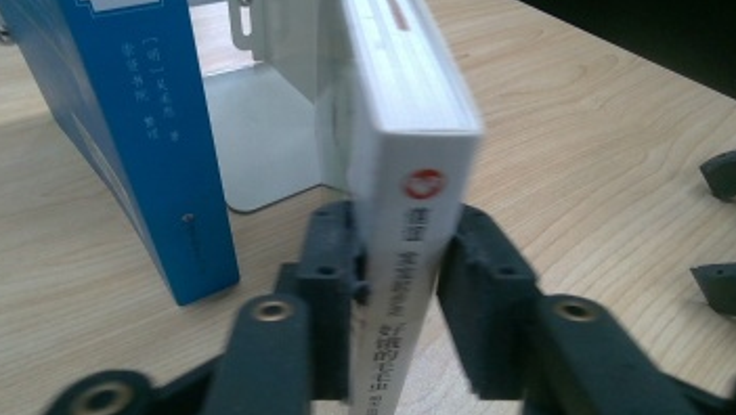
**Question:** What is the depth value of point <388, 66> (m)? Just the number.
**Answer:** 0.080

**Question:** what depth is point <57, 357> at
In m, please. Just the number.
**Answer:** 0.163

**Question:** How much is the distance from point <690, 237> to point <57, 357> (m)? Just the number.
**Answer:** 0.299

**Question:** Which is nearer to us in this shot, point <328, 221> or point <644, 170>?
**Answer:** point <328, 221>

